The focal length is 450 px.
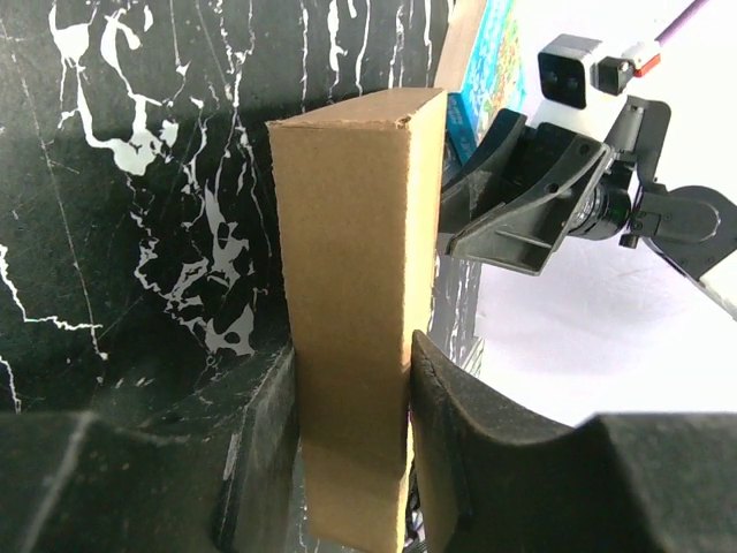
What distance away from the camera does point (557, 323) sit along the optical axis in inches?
26.18

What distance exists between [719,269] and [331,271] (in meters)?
0.364

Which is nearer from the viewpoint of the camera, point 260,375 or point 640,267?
point 260,375

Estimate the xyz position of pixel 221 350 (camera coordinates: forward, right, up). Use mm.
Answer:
(178, -55, -28)

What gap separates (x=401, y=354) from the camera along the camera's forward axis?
0.112 meters

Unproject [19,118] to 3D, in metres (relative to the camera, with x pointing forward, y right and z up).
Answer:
(0.101, -0.078, 0.037)

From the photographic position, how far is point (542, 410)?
72.3 cm

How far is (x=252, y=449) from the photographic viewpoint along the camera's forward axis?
0.246 ft

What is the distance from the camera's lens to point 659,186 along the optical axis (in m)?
0.353

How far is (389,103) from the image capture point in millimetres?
134

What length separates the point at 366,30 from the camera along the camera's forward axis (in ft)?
0.766

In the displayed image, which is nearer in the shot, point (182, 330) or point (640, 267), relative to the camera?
point (182, 330)

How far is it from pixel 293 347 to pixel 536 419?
0.216 feet

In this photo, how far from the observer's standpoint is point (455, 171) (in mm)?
429

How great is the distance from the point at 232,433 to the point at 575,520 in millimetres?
45

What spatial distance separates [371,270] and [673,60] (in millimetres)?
603

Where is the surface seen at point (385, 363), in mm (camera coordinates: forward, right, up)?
(114, 6, -21)

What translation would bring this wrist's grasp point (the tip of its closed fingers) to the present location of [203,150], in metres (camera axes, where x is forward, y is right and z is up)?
(0.002, -0.051, 0.062)

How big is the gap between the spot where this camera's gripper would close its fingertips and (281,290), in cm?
6.9

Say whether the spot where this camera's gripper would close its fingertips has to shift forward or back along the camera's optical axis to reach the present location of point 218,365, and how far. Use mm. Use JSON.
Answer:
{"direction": "forward", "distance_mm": 28}

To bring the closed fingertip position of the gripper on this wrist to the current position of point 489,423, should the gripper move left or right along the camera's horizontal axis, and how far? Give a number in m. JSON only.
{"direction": "right", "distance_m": 0.023}

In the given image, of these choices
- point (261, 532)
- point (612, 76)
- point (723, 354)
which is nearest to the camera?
point (261, 532)

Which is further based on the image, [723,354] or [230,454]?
[723,354]

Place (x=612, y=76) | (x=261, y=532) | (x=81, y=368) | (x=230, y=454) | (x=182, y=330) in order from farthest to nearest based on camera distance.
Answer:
(x=612, y=76)
(x=182, y=330)
(x=81, y=368)
(x=261, y=532)
(x=230, y=454)

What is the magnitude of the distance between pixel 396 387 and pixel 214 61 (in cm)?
12.0

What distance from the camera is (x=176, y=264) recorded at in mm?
150

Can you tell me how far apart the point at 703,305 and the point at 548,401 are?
0.836ft
